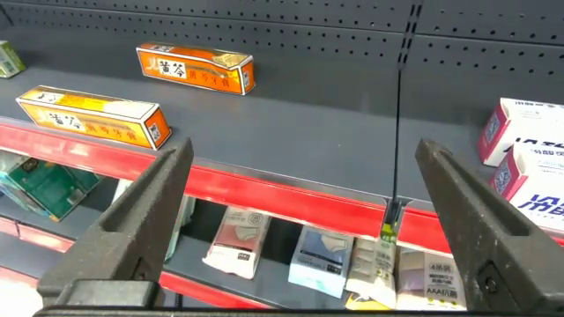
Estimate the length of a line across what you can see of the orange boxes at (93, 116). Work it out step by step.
Physical span ≈ 5.0 cm
Edge pixels: (90, 135), (98, 95)
Apparent span = √((98 - 90)² + (135 - 95)²) = 41 px
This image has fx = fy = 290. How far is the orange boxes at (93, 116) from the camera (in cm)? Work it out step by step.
Depth = focal length × physical span / apparent span = 290 × 5.0 / 41 = 35.4 cm
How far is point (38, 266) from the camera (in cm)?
93.9
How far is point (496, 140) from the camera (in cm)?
28.8
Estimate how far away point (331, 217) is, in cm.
30.0
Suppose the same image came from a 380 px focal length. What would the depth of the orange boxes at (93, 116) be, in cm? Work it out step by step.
Depth = focal length × physical span / apparent span = 380 × 5.0 / 41 = 46.3 cm
